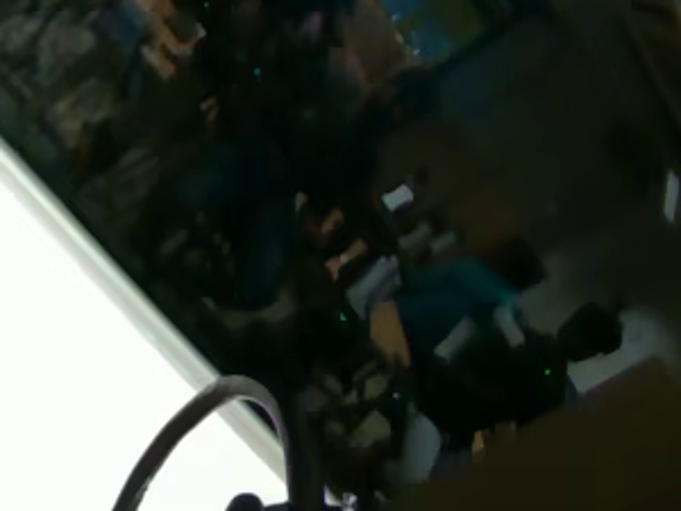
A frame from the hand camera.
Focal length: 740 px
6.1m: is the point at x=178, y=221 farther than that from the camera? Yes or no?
No.
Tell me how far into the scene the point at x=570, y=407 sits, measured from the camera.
Approx. 1.55m.
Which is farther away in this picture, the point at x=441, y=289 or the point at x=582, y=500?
The point at x=441, y=289.
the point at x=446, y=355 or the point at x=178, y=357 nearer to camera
The point at x=178, y=357.
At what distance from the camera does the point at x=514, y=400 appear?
Approx. 2.73m.
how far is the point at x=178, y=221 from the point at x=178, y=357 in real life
Approx. 1.93m.
